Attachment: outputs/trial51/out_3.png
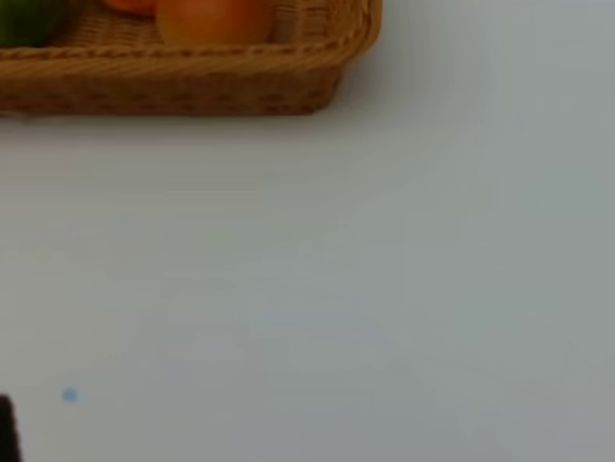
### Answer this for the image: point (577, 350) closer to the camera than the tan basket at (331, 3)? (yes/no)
Yes.

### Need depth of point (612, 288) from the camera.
0.448m.

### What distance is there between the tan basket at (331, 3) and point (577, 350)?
0.271m.

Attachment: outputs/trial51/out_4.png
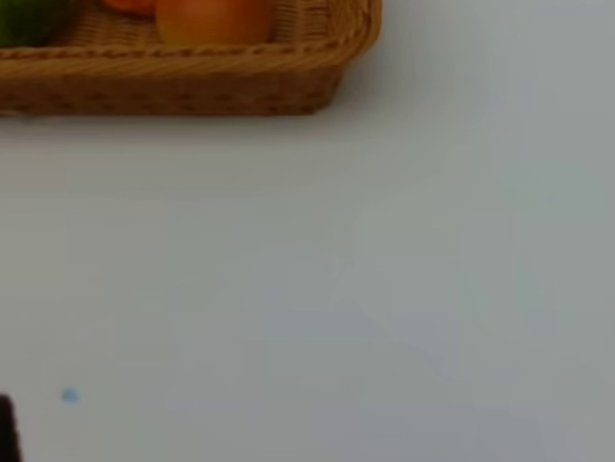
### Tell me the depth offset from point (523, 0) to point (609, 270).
-0.143m.

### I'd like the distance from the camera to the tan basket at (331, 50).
0.477m.

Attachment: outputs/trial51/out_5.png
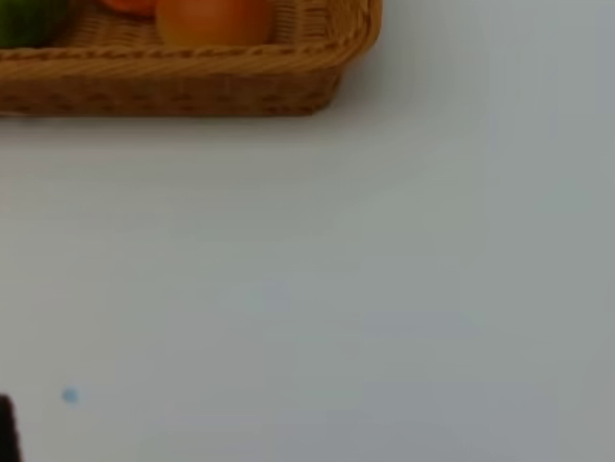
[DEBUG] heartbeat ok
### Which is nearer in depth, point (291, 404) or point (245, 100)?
Point (291, 404).

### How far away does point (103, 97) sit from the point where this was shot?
0.518m.

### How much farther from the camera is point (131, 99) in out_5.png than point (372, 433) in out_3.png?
0.113m.

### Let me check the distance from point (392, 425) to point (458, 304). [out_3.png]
0.072m.

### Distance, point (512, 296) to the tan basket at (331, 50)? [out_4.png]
0.154m.

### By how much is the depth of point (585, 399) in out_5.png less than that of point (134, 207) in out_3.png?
0.087m.

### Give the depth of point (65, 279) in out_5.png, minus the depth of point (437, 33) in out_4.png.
-0.111m.

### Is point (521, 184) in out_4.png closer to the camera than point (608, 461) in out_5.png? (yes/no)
No.

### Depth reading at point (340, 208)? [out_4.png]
0.489m.

